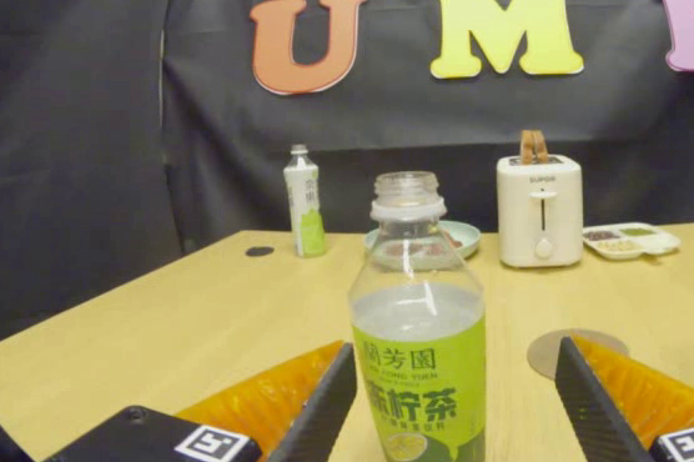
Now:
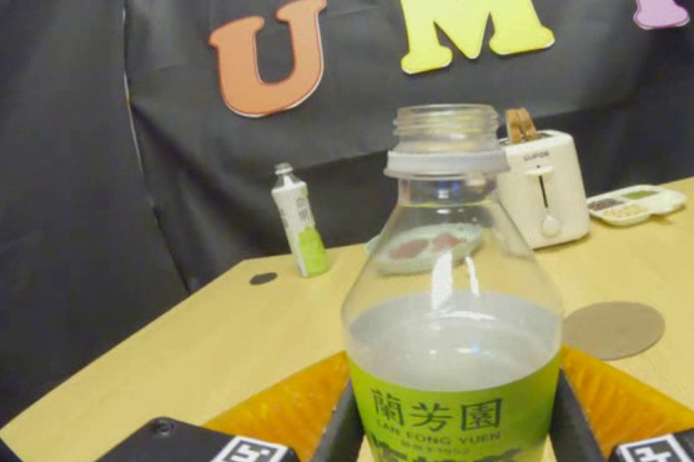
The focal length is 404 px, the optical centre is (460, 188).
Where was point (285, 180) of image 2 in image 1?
[298, 160]
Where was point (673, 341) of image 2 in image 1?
hidden
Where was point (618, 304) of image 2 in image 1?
[590, 332]
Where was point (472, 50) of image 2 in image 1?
[502, 65]
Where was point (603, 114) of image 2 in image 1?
[617, 147]
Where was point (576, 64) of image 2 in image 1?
[600, 94]
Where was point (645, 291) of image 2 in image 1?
[619, 324]
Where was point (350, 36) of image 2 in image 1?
[385, 32]
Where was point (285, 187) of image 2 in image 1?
[297, 168]
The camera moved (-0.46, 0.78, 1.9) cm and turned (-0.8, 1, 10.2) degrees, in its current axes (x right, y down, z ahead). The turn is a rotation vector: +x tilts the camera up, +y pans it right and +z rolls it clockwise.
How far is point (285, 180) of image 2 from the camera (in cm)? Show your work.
Match in image 1: (298, 160)
Lens distortion: too large to triangulate
Depth ≈ 62.0 cm
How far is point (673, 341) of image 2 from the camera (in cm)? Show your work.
Match in image 1: hidden, so can't triangulate
Depth ≈ 27.0 cm
